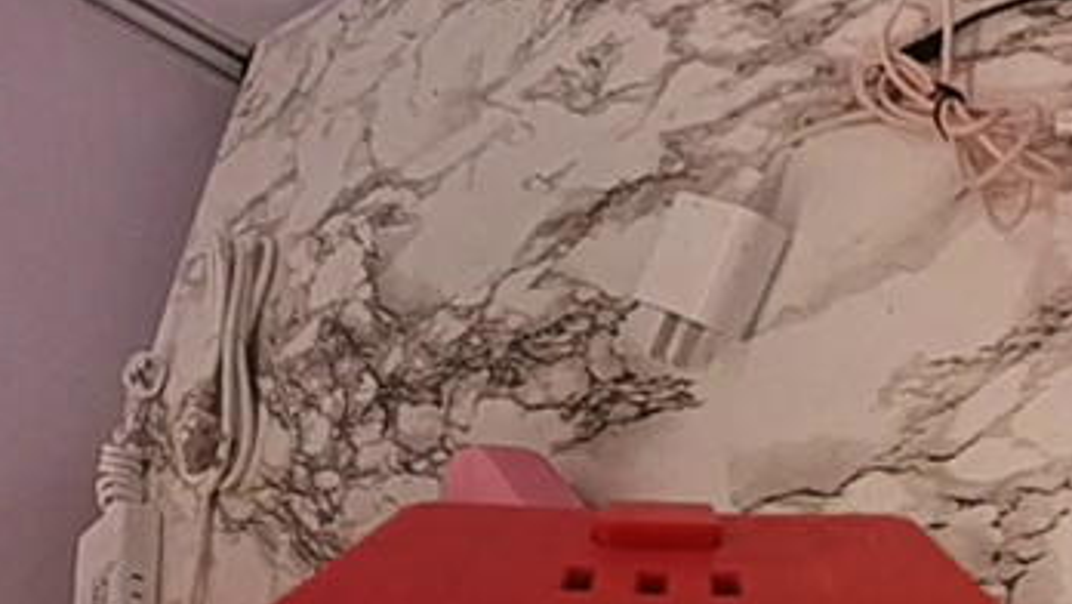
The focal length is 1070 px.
width (the white adapter located at (716, 254)) = 4.1 centimetres
the white adapter located at (716, 254) distance to camera = 35.5 centimetres
